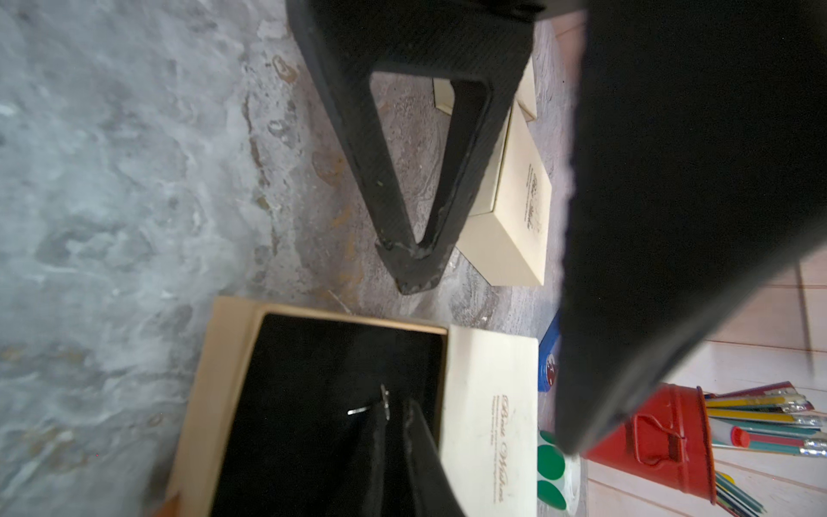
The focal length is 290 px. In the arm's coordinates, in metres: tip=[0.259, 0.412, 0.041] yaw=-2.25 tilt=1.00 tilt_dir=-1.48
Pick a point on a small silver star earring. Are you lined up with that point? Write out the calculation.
Small silver star earring: pixel (384, 400)
Where the gripper would land if it went straight down: (393, 418)
Error right in the image: about -0.006 m
Error up in the image: about 0.006 m
Image right, in the arm's axes = (cos(yaw), sin(yaw)) = (cos(-2.25), sin(-2.25)) = (-0.628, -0.778)
Image up, in the arm's axes = (-sin(yaw), cos(yaw)) = (0.778, -0.628)
Move = error right * image right + error up * image up = -0.006 * (-0.628, -0.778) + 0.006 * (0.778, -0.628) = (0.008, 0.001) m
New position = tip + move = (0.259, 0.412) + (0.008, 0.001) = (0.267, 0.413) m
Length of the move = sqrt(0.008^2 + 0.001^2) = 0.008 m
Lined up (within 0.02 m)? 0.008 < 0.02, so yes
